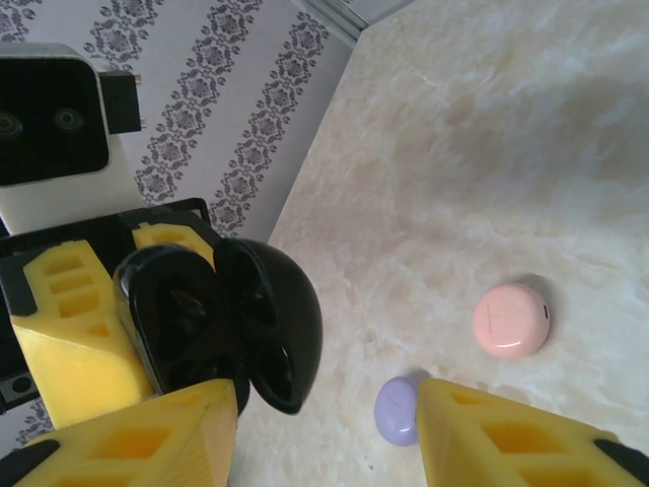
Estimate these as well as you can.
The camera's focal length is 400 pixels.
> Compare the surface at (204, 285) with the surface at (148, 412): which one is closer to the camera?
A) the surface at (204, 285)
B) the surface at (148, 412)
B) the surface at (148, 412)
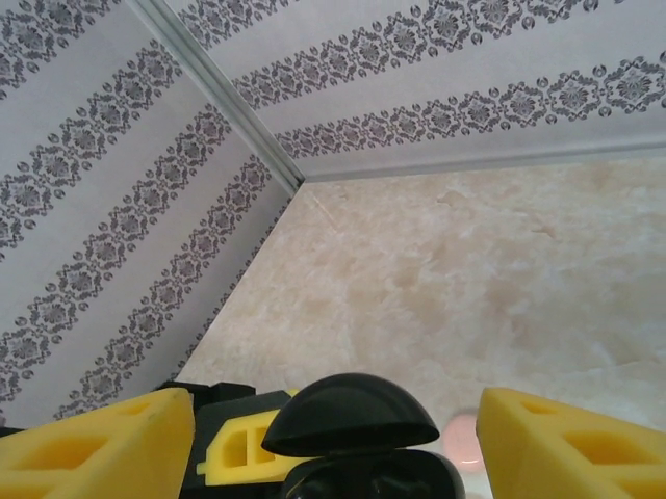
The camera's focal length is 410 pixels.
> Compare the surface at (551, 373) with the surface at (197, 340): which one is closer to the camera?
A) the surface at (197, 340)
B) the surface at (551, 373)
B) the surface at (551, 373)
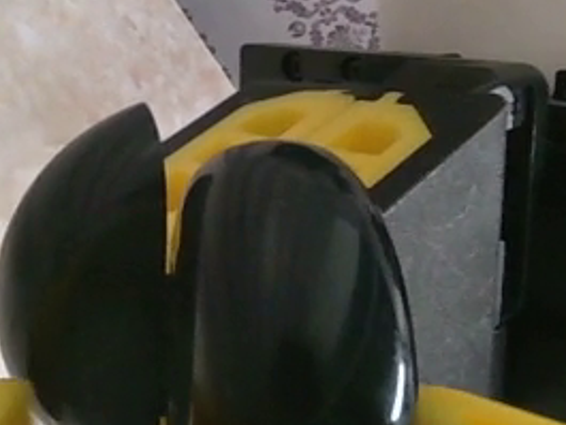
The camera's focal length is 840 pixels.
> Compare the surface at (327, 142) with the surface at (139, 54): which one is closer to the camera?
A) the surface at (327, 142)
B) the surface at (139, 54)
A) the surface at (327, 142)
